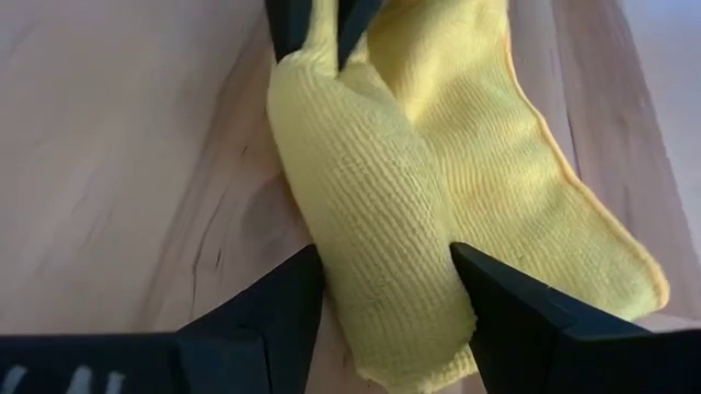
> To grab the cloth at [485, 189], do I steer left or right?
Right
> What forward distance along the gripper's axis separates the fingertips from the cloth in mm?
20 mm
